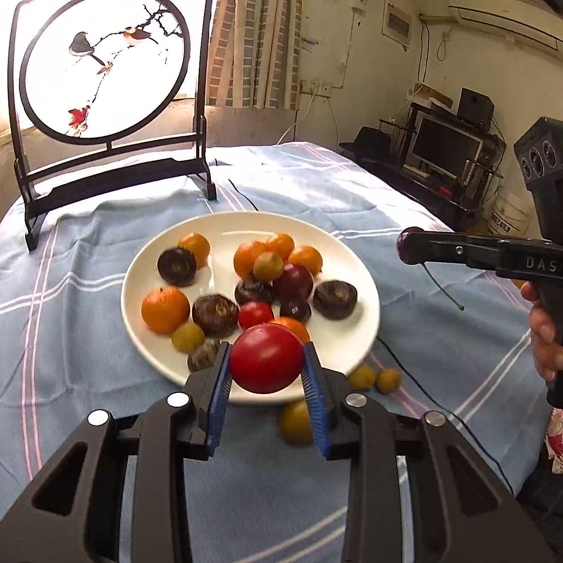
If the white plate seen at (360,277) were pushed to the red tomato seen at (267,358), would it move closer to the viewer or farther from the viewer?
closer
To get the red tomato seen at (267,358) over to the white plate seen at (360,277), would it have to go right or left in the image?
right
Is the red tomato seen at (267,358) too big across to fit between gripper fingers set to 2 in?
no
